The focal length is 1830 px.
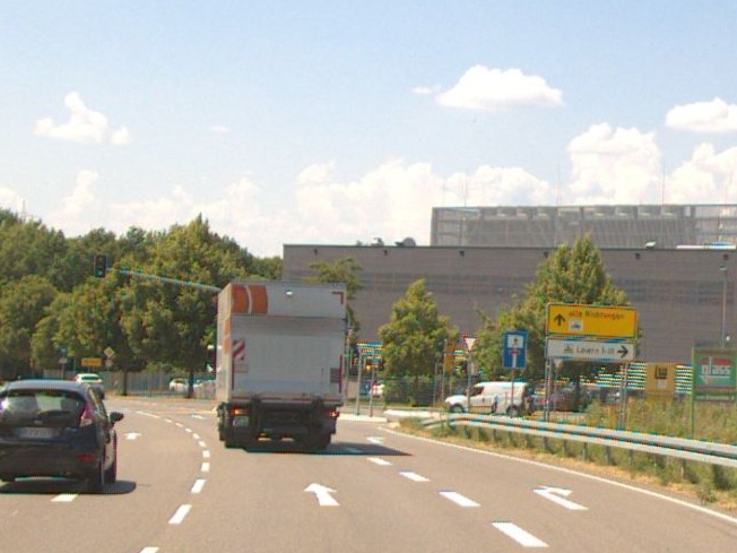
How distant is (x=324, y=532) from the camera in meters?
19.4

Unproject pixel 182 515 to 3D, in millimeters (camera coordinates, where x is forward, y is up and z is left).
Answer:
(21466, -2658, 2157)

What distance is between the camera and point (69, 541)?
17.8m

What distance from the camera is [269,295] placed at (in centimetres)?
4009

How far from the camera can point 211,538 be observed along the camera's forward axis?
1824 centimetres

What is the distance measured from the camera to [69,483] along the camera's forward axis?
24575 millimetres

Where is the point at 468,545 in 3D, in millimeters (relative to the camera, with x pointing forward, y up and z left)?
(18022, -2549, -992)

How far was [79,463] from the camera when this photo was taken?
79.5 feet

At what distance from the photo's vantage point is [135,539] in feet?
58.9

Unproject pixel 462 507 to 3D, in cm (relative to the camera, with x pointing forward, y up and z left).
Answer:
(2381, -288, -123)

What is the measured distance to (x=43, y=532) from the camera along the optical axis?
19.0 meters

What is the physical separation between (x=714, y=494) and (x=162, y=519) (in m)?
8.38

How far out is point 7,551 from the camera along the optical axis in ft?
55.1
